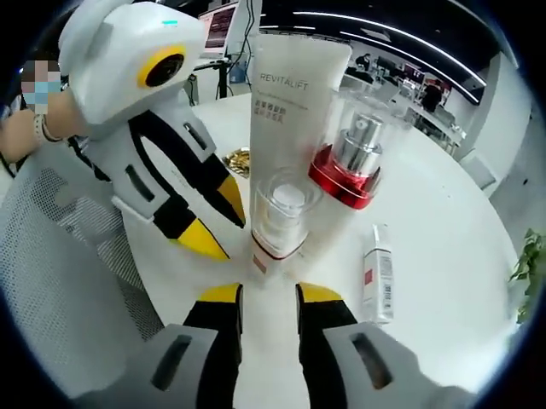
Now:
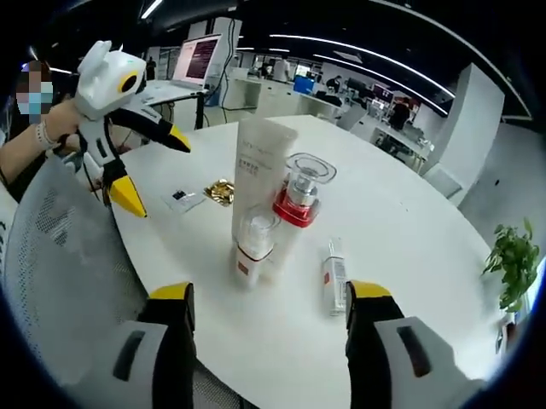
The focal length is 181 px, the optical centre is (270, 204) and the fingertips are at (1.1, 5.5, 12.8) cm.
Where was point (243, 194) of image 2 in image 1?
[262, 154]
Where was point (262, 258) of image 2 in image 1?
[289, 254]
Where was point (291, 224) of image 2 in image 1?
[339, 202]
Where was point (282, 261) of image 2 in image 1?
[320, 253]
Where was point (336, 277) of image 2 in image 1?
[381, 276]
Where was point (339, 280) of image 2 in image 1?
[384, 281]
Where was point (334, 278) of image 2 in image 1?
[378, 278]
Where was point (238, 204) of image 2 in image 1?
[254, 169]
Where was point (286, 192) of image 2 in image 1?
[331, 147]
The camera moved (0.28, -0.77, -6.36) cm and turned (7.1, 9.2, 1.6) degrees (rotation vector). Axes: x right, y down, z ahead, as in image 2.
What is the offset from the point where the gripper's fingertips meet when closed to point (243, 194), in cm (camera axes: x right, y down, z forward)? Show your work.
Match in image 1: (262, 154)
Lens distortion: small
Without the rotation = (262, 154) rotated by (-7.1, -9.2, -1.6) degrees = (232, 177)
Shift in y = 177 - 194 = -17 px
Pixels from centre = 177 - 204 = -27 px
Depth = (focal length * move down - pixels from centre * move ahead) / shift = (181 * (-0.77) - (-27) * (-6.36)) / (-17) = (-139.37 - 171.72) / (-17) = -311.09 / (-17) = 18.3 cm
Right of the camera = (x - centre x) * depth / focal length = (243 - 270) * 18.3 / 181 = -2.7 cm
Down from the camera = (y - centre y) * depth / focal length = (194 - 204) * 18.3 / 181 = -1.0 cm
Offset = (right, down, depth) - fingertips = (-2.7, -1.0, 18.3) - (1.1, 5.5, 12.8) = (-3.8, -6.5, 5.5) cm
Between the fingers? no
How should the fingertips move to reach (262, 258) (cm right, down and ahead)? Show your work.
Match in image 1: (289, 254)
Lens distortion: small
Without the rotation = (289, 254) rotated by (-7.1, -9.2, -1.6) degrees = (262, 279)
Shift in y = 279 - 258 = 21 px
Pixels from centre = 279 - 204 = 75 px
Depth = (focal length * move down - pixels from centre * move ahead) / shift = (181 * (-0.77) - 75 * (-6.36)) / 21 = (-139.37 - (-477)) / 21 = 337.63 / 21 = 16.1 cm
Right of the camera: about -0.7 cm
Down from the camera: about 5.0 cm
Offset = (right, down, depth) - fingertips = (-0.7, 5.0, 16.1) - (1.1, 5.5, 12.8) = (-1.8, -0.5, 3.3) cm
Between the fingers? no
